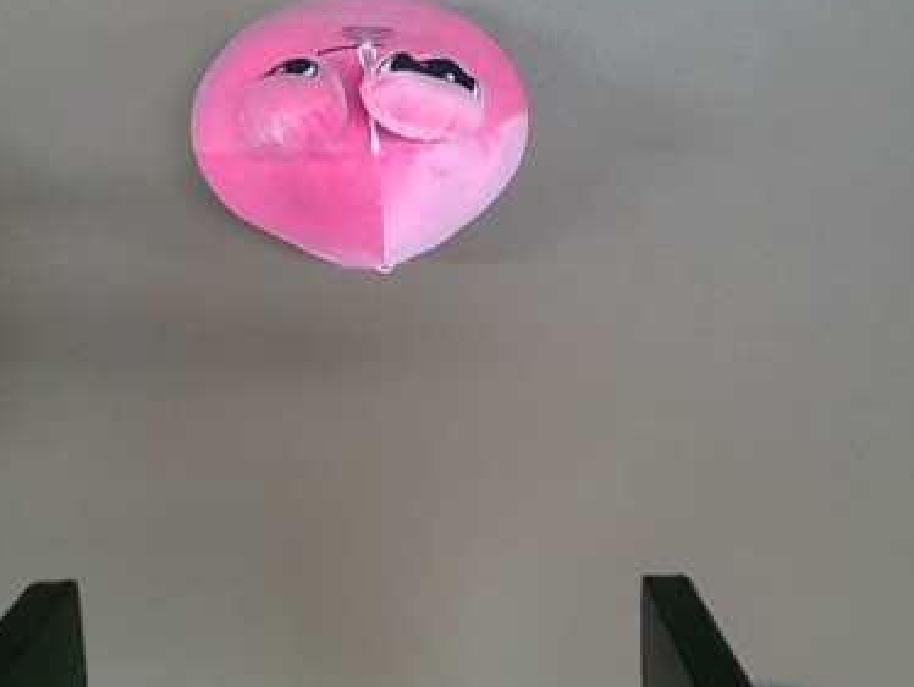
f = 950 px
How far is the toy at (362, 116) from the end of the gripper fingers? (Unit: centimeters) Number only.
31.0
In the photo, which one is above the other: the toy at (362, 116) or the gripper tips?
the toy at (362, 116)
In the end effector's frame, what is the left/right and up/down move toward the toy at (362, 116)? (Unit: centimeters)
1.6 to the left, 8.9 up
